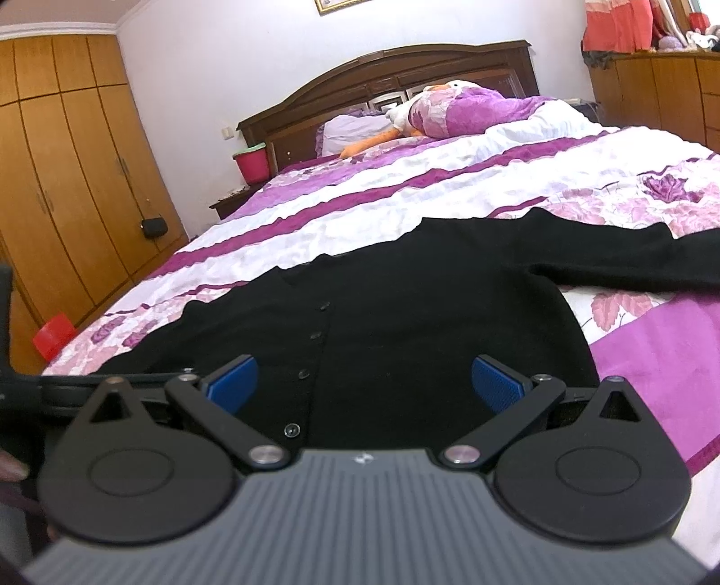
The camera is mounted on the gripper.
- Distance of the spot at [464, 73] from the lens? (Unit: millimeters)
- 1847 millimeters
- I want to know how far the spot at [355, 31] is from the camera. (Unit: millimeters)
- 1818 millimeters
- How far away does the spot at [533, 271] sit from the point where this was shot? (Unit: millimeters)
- 279 millimeters
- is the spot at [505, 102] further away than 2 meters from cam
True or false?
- false
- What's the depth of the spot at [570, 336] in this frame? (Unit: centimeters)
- 20.9 centimeters
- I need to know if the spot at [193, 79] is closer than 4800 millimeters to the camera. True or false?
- true
